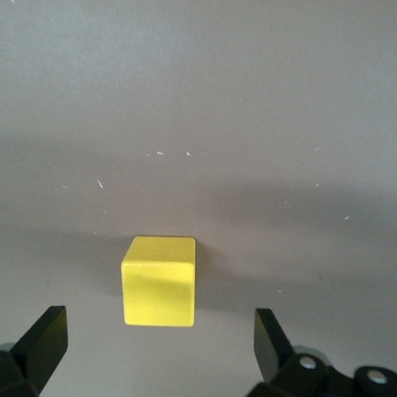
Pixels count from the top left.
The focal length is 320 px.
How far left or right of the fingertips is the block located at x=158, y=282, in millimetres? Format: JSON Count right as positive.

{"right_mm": -7}

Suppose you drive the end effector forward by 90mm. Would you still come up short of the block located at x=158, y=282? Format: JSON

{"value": false}

